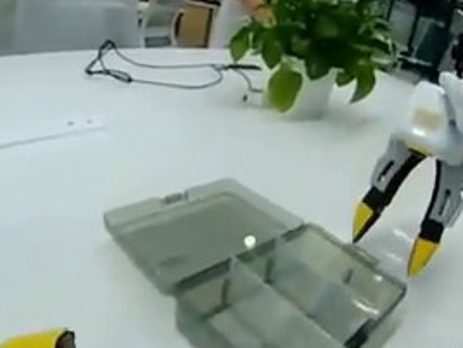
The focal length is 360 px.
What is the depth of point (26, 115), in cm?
50.8
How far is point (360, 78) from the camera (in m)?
0.725
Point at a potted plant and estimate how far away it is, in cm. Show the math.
Position in the image: (322, 44)
Edge pixels: (272, 19), (374, 87)
Span in the image = √((374 − 272)² + (87 − 19)²) = 123 px
Real span ≈ 26.0 cm
Distance = focal length × real span / span in the image = 360 × 26.0 / 123 = 76.1 cm
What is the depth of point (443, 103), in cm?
27.9
